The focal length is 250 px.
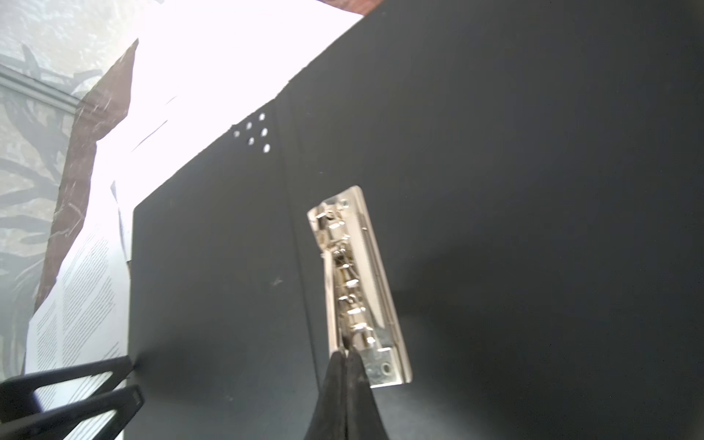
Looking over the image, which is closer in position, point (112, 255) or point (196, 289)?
point (196, 289)

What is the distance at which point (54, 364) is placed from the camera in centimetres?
35.2

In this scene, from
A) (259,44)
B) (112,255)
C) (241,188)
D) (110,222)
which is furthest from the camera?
(110,222)

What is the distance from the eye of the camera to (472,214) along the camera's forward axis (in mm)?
121

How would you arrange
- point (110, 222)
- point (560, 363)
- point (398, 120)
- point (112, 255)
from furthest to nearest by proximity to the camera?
1. point (110, 222)
2. point (112, 255)
3. point (398, 120)
4. point (560, 363)

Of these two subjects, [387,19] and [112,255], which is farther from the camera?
[112,255]

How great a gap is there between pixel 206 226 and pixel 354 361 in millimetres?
195

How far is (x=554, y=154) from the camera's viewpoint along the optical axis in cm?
10.9

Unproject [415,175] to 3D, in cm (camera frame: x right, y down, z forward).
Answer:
(4.1, -2.4, 13.8)

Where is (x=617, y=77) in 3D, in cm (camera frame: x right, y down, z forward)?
(11.4, -5.6, 10.3)

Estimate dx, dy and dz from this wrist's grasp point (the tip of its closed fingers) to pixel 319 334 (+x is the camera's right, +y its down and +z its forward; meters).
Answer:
(-0.013, 0.014, 0.057)

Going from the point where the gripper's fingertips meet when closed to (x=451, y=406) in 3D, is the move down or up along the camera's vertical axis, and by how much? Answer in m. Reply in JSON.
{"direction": "down", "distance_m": 0.027}

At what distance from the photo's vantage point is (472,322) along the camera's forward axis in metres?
0.113

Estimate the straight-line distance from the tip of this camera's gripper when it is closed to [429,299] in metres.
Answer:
0.055

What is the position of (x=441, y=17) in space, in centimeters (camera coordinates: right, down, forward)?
(5.9, -11.5, 14.9)

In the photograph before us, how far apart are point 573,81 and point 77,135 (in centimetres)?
75.6

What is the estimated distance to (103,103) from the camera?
455mm

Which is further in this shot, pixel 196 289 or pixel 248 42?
pixel 248 42

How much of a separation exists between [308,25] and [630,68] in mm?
203

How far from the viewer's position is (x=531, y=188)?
0.111 meters

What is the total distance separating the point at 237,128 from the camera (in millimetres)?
230

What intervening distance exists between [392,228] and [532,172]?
69 mm

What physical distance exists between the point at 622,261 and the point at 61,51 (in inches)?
31.75

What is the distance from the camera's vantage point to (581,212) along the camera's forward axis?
0.101 m

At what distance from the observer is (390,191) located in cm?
14.4

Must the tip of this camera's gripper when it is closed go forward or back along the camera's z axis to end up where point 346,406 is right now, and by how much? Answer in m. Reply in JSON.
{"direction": "back", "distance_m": 0.027}

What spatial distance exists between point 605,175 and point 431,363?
105mm
